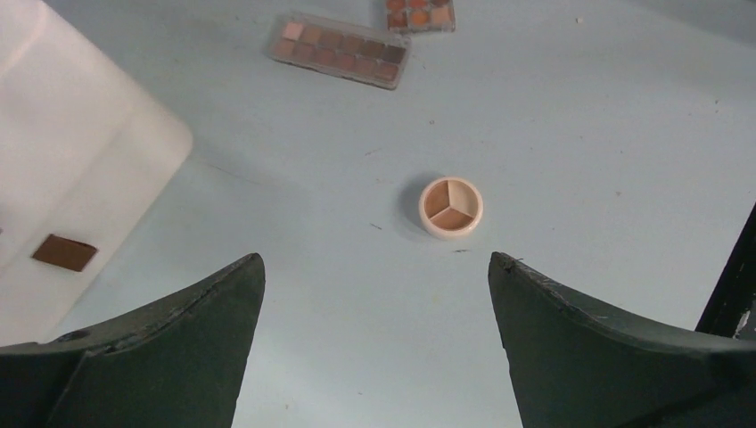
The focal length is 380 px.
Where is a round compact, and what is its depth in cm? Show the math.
Position in the image: (449, 198)
Opposite edges: (419, 207), (482, 207)
Size in pixels = 482 - 419 = 63 px
Real size: about 4.8 cm
Depth = focal length * real size / size in pixels = 380 * 4.8 / 63 = 29.0 cm
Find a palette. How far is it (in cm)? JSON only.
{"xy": [355, 53], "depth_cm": 35.9}
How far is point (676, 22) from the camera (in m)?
0.340
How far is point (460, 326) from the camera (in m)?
0.288
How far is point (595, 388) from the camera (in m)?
0.075
